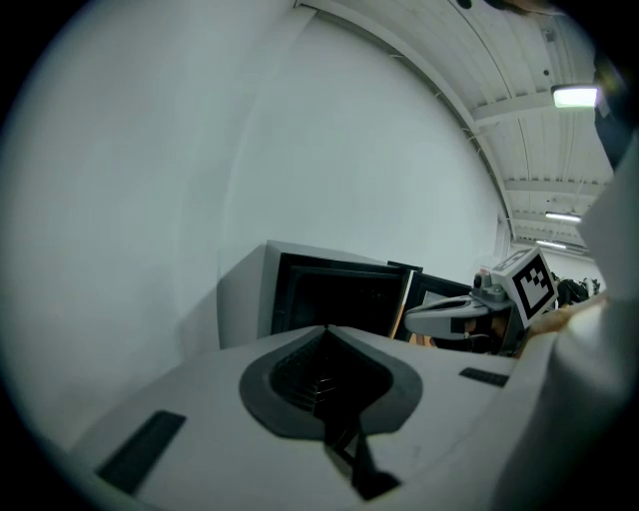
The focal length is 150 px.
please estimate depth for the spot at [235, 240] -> 508 mm
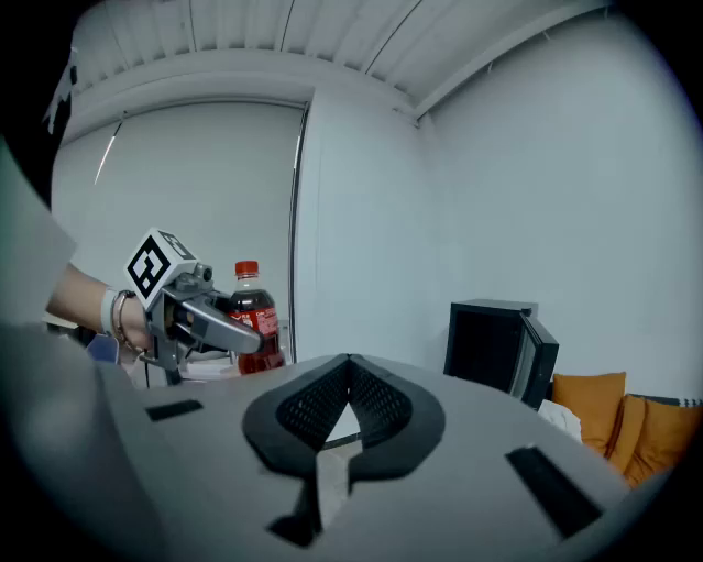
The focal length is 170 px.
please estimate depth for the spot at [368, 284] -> 970 mm
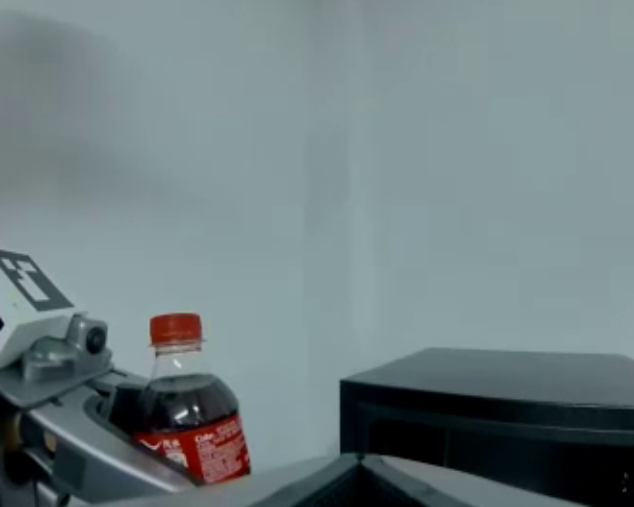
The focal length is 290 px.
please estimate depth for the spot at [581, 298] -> 379 mm
